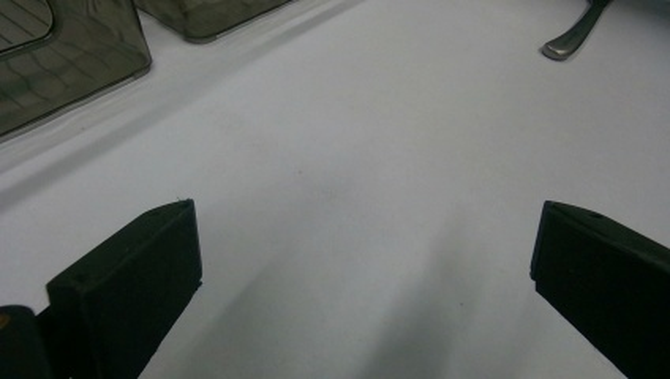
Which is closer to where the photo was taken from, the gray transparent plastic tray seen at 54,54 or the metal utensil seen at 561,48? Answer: gray transparent plastic tray
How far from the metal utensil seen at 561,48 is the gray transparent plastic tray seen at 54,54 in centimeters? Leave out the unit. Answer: 29.0
